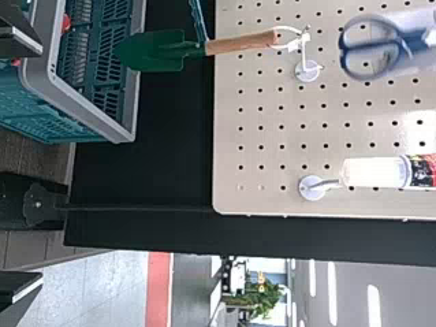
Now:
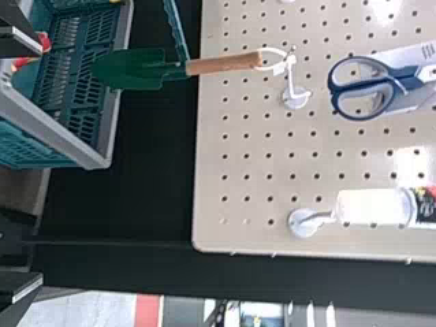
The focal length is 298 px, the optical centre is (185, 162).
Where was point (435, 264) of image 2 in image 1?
[429, 222]
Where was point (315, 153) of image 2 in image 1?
[324, 125]
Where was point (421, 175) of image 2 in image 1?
[422, 144]
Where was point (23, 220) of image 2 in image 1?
[58, 190]
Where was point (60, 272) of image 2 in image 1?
[91, 235]
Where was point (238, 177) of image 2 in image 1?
[253, 147]
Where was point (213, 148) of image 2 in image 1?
[230, 121]
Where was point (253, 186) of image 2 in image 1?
[267, 156]
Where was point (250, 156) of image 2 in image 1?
[264, 128]
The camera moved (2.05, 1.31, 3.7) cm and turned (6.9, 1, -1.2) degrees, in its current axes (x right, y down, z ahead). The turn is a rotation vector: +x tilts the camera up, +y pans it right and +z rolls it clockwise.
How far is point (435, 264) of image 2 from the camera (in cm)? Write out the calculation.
Match in image 1: (429, 222)
Lens distortion: small
Corrected for the turn = (429, 222) rotated by (-6.9, -1, 1.2) degrees = (427, 265)
Shift in x = 427 − 435 = -8 px, too small to triangulate
Depth by eye ≈ 35.3 cm
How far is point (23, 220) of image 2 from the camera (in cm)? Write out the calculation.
Match in image 1: (58, 190)
Lens distortion: small
Corrected for the turn = (58, 190) rotated by (-6.9, -1, 1.2) degrees = (48, 224)
Shift in x = 48 − 23 = 25 px
Pixels from centre = 48 − 185 = -137 px
Depth = (focal length × move right − pixels from centre × move ahead) ÷ shift = (298 × 2.05 − (-137) × 3.7) ÷ 25 = (610.9 − (-506.9)) ÷ 25 = 1117.8 ÷ 25 = 44.7 cm
